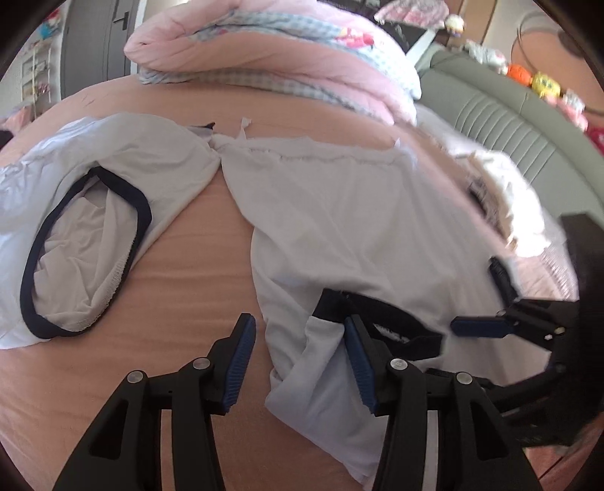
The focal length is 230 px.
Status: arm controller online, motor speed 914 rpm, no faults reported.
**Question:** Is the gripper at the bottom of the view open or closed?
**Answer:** The gripper is open, with a gap between its two jaws.

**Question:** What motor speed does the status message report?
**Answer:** 914 rpm

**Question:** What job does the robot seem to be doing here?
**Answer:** Handling or folding clothes

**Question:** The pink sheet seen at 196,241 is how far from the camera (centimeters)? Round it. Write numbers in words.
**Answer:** Fifteen centimetres.

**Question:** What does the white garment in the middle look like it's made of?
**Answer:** Soft, thin fabric

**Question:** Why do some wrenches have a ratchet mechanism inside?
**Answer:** It lets you keep turning a fastener without lifting the wrench off and repositioning it.

